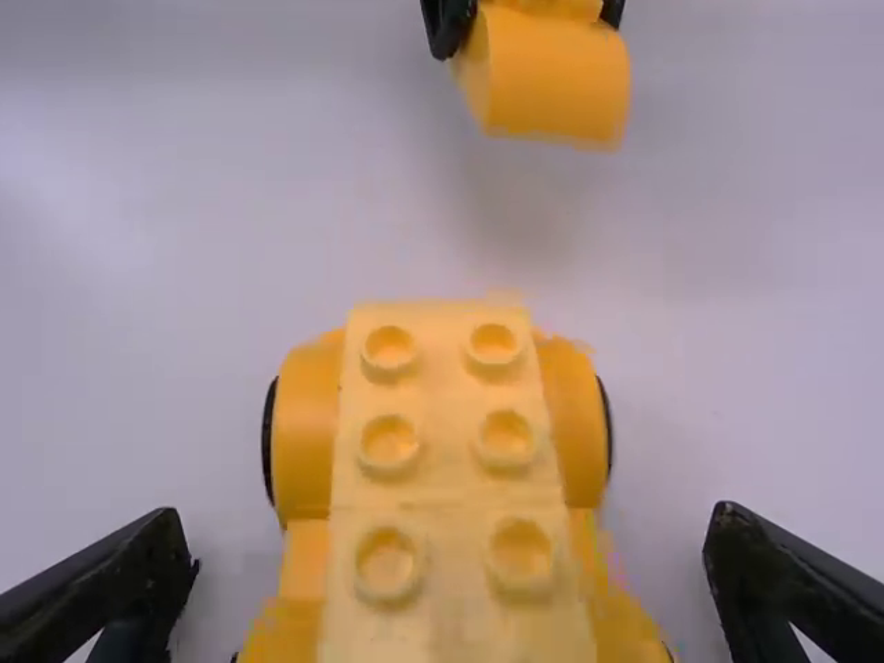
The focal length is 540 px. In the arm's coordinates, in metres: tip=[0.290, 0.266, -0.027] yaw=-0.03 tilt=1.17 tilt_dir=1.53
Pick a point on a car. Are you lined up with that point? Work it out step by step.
Car: at (442, 471)
Going straight down, the gripper lands at: (447, 536)
Offset right in the image ≈ -0.001 m
Offset up in the image ≈ -0.002 m
Image right, in the arm's axes = (cos(yaw), sin(yaw)) = (cos(-0.03), sin(-0.03)) = (1.000, -0.030)
Image up, in the arm's axes = (-sin(yaw), cos(yaw)) = (0.030, 1.000)
Move = offset right · image right + offset up · image up = -0.001 · (1.000, -0.030) + (-0.002) · (0.030, 1.000) = (-0.001, -0.002) m
New position = tip + move = (0.290, 0.266) + (-0.001, -0.002) = (0.289, 0.264) m
Distance to move = √((-0.001)² + (-0.002)²) = 0.002 m
Lined up (within 0.02 m)? 0.002 < 0.02, so yes
